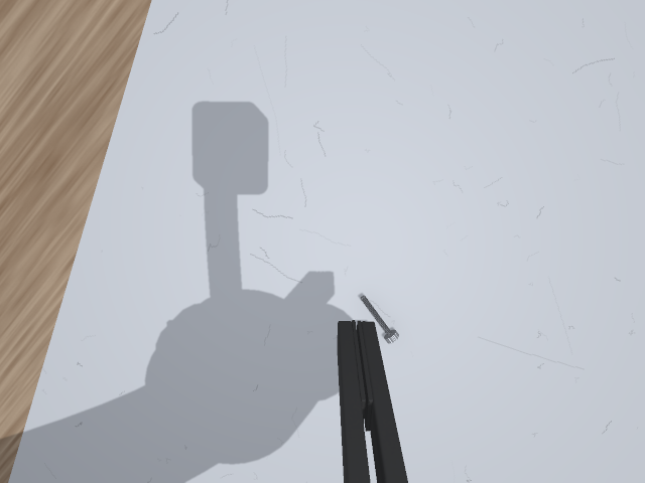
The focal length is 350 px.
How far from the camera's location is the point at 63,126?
0.164 m

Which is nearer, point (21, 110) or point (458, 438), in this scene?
point (21, 110)

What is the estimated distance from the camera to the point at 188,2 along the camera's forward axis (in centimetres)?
16.1

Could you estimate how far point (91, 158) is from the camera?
6.54 inches

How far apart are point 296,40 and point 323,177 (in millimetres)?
65

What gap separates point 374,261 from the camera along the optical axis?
0.574 ft

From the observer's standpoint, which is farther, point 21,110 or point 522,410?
point 522,410

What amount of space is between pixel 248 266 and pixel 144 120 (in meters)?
0.085

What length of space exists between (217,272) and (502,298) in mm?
145

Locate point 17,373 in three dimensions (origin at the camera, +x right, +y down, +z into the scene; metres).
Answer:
(-0.153, 0.066, 0.174)

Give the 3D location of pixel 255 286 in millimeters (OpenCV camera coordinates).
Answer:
(-33, 22, 174)

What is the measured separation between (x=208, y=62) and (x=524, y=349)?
0.213 m

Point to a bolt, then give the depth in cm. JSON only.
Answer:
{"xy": [389, 333], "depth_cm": 17.4}

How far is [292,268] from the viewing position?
0.174m

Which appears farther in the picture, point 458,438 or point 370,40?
point 458,438

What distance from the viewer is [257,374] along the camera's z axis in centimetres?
17.8

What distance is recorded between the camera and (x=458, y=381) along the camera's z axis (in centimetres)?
18.2

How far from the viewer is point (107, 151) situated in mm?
166
